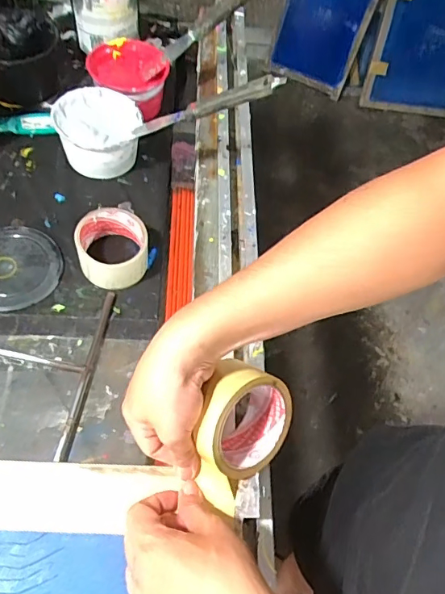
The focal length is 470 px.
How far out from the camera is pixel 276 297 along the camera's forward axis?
0.34m

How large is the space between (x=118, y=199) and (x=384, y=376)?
3.661 feet

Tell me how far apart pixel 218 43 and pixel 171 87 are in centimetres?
10.9

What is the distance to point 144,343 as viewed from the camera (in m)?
0.55

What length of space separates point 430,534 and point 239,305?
19.0 cm

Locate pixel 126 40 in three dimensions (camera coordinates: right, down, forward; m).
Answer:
(-0.143, -0.382, 0.708)

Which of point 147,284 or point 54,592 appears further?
point 147,284

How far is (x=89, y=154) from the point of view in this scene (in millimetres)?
624

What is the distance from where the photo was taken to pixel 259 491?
42.7 cm

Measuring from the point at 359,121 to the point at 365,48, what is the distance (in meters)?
0.29

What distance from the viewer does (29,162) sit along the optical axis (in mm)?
658

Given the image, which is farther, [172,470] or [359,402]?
[359,402]

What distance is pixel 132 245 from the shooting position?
61.5 centimetres

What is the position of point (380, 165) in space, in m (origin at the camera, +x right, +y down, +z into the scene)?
(0.584, -0.488, 1.755)

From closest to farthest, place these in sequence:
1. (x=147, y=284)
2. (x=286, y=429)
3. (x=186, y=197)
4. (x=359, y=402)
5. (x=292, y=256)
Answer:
(x=292, y=256)
(x=286, y=429)
(x=147, y=284)
(x=186, y=197)
(x=359, y=402)

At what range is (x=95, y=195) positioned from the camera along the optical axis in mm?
652

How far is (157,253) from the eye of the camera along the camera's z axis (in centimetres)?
61.6

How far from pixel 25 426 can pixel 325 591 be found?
35.1 cm

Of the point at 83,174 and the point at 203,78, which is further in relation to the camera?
the point at 203,78

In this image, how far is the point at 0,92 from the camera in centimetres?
70.5

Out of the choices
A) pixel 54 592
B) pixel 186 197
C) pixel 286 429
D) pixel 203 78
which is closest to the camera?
pixel 54 592

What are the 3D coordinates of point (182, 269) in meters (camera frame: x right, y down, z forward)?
(-0.077, -0.054, 0.920)

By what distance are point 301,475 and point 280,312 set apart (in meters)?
1.03
